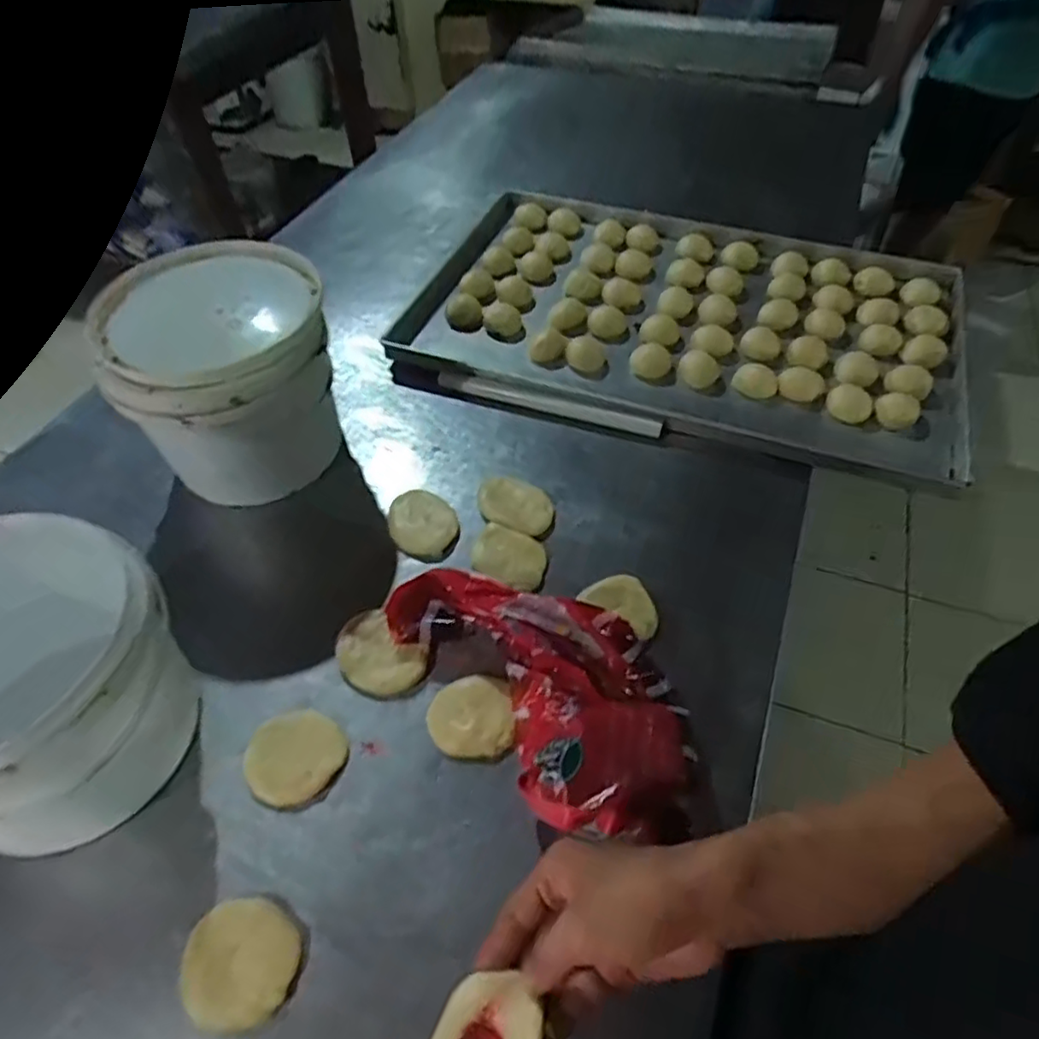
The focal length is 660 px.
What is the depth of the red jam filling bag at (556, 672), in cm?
55.5
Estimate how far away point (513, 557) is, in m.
0.658
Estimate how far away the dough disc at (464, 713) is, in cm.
57.2
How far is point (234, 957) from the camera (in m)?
0.445
